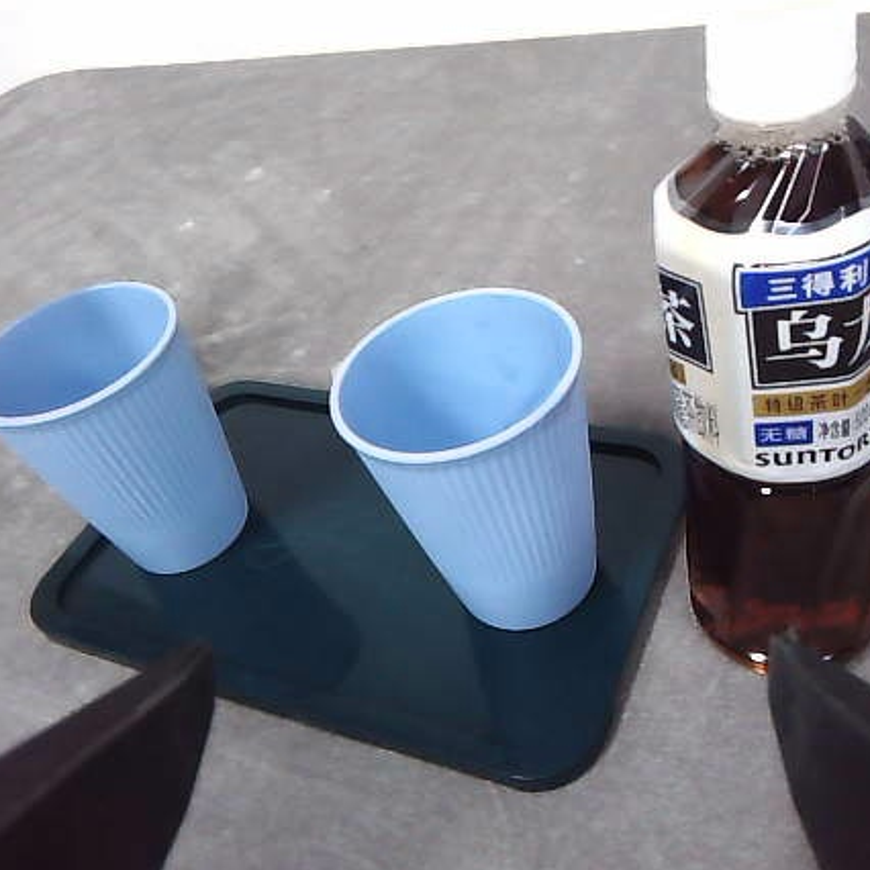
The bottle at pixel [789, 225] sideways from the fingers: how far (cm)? 6.3 centimeters right
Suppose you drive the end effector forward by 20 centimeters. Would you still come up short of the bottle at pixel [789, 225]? No
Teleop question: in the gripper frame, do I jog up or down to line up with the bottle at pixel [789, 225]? Up
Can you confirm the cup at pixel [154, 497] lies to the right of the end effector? No
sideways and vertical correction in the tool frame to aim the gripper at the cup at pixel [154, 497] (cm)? 13.4 centimeters left, 7.8 centimeters down
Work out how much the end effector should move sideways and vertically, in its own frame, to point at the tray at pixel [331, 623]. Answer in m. 0.063 meters left, 0.125 meters down
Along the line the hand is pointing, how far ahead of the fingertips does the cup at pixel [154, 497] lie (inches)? About 9.1 inches
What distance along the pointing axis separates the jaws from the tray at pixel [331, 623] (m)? About 0.212 meters
